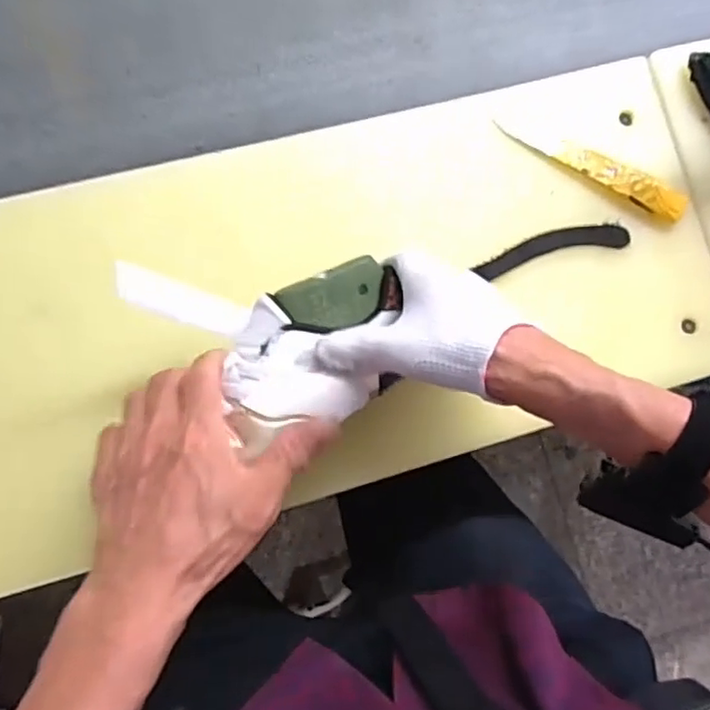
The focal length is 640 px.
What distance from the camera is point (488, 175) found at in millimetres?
505

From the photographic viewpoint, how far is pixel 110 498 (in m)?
0.37

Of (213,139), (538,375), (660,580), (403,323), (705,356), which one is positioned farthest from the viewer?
(660,580)

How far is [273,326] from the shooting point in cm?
41.2

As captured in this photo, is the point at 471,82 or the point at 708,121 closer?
the point at 708,121

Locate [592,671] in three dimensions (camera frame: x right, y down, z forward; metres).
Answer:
(0.171, 0.227, 0.418)

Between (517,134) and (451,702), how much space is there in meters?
0.43

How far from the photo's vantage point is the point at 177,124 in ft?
1.85

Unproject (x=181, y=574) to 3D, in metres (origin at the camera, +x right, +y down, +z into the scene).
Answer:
(-0.088, 0.116, 0.337)

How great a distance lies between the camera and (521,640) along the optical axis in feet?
1.33

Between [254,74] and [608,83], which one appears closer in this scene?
[608,83]

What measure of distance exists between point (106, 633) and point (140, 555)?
0.04 metres

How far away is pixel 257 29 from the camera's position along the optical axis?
1.901ft

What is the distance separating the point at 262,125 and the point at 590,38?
0.31 meters

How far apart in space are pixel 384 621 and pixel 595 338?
0.28 m

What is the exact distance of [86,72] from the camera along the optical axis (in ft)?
1.86

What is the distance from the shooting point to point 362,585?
555 mm

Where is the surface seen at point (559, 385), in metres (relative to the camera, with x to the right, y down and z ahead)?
(0.107, 0.017, 0.320)

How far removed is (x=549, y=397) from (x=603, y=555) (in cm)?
99.4

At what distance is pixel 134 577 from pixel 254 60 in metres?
0.43

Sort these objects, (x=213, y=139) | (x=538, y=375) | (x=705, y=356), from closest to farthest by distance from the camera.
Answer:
(x=538, y=375) < (x=705, y=356) < (x=213, y=139)

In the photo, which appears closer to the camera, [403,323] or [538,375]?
[538,375]

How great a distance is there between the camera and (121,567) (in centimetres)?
33.8
